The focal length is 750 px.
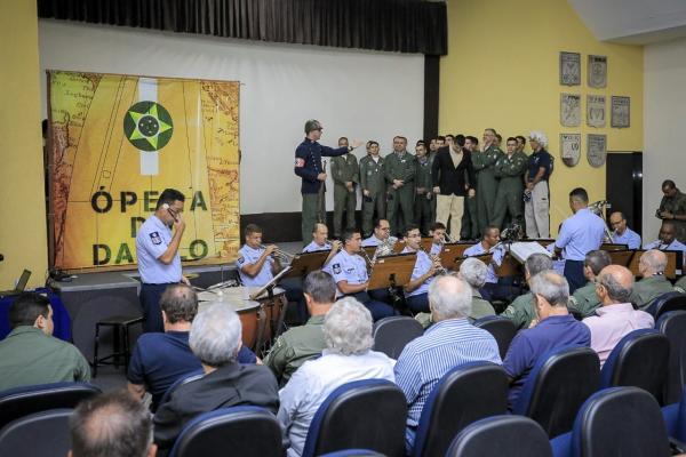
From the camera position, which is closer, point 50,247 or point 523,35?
point 50,247

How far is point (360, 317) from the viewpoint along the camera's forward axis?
3057 mm

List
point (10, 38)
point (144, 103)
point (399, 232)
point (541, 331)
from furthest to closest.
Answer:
point (399, 232) → point (144, 103) → point (10, 38) → point (541, 331)

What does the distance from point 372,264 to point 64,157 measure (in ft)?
12.0

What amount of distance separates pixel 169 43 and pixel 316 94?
8.30 feet

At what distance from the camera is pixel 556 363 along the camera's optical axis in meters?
3.10

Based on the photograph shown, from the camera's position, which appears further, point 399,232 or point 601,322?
point 399,232

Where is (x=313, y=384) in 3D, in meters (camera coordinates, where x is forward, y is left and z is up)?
(2.91, 0.11, -0.60)

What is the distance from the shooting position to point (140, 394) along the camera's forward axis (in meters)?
3.56

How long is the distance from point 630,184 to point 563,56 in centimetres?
263

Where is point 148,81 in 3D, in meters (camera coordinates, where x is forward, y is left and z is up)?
(8.40, 2.17, 1.64)

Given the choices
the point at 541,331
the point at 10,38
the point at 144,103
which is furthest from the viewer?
the point at 144,103

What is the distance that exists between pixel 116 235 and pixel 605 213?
8.70m

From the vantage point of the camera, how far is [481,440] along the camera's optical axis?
216 cm

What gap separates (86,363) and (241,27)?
25.8ft

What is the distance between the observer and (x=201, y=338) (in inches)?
112

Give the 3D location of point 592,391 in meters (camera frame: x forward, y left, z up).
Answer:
(3.32, -1.10, -0.72)

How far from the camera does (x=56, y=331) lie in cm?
616

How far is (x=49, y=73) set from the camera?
7.77 meters

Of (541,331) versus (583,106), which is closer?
(541,331)

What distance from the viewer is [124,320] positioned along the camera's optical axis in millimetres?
6387

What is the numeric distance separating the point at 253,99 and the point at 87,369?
854cm

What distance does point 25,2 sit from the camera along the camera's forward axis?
6953 millimetres
